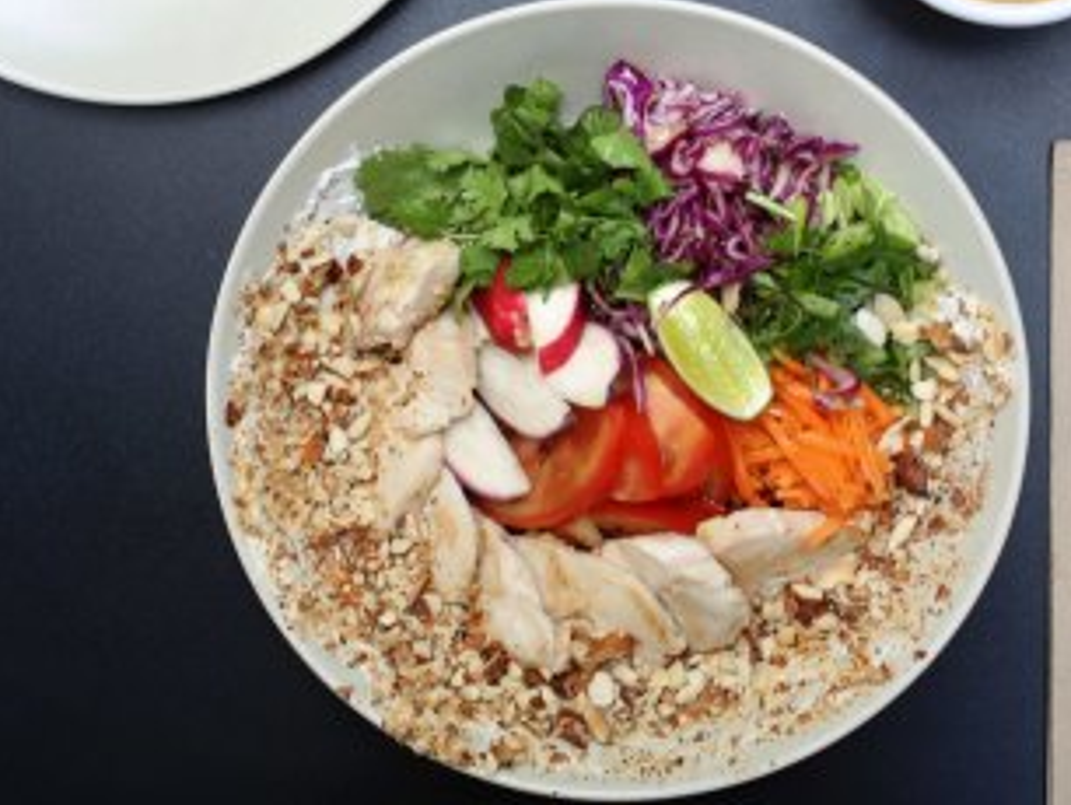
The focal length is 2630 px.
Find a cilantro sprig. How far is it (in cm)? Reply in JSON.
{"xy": [533, 197], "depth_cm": 70.7}
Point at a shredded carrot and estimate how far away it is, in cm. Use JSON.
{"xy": [813, 449], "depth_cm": 70.2}
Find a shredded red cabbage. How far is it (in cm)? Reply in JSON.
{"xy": [719, 169], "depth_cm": 70.7}
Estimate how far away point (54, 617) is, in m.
0.772
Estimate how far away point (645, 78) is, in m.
0.712
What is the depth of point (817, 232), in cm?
70.9
